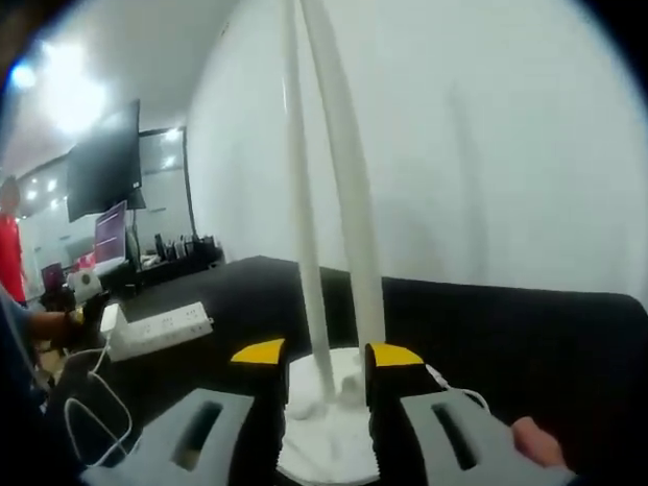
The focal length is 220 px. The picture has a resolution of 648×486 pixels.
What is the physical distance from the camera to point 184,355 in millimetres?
233

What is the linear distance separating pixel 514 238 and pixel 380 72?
0.38 m

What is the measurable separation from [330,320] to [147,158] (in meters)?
3.00

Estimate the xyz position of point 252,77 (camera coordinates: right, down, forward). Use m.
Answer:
(-0.298, -0.675, 0.683)

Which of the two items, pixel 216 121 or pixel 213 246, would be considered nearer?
pixel 216 121

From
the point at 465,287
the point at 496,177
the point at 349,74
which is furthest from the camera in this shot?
the point at 349,74

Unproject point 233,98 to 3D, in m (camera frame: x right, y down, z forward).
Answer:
(-0.448, -0.706, 0.849)

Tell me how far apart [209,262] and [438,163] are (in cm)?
151.2

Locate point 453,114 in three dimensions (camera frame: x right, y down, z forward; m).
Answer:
(0.200, -0.201, 0.258)

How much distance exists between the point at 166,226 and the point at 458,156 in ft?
9.30

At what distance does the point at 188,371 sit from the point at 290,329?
156mm

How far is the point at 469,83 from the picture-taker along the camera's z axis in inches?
8.53

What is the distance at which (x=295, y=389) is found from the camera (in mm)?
156

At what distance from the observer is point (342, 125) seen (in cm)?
10.8

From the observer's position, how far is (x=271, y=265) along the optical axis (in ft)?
2.33

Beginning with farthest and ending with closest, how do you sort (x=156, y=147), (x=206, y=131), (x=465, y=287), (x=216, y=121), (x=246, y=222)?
(x=156, y=147)
(x=206, y=131)
(x=216, y=121)
(x=246, y=222)
(x=465, y=287)

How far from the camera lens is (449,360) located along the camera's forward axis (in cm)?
16.6

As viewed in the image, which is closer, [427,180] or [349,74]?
[427,180]

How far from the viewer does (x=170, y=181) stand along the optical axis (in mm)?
2150

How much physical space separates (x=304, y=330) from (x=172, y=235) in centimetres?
265.2

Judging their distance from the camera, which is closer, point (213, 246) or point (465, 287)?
point (465, 287)

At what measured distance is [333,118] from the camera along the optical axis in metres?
0.11

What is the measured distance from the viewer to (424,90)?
27.8 cm
